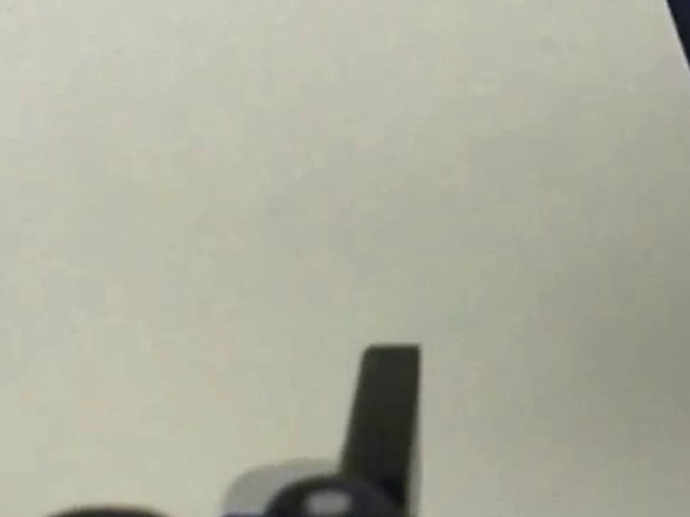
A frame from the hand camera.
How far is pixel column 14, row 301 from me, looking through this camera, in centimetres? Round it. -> Estimated at 44 centimetres.
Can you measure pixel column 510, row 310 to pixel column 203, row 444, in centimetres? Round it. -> 12 centimetres or so.
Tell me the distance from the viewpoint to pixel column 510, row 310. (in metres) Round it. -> Roughly 0.39 metres.
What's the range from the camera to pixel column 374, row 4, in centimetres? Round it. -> Close to 36 centimetres.
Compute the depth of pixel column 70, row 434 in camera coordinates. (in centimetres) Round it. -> Maybe 45 centimetres.
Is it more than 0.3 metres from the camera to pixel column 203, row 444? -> Yep.
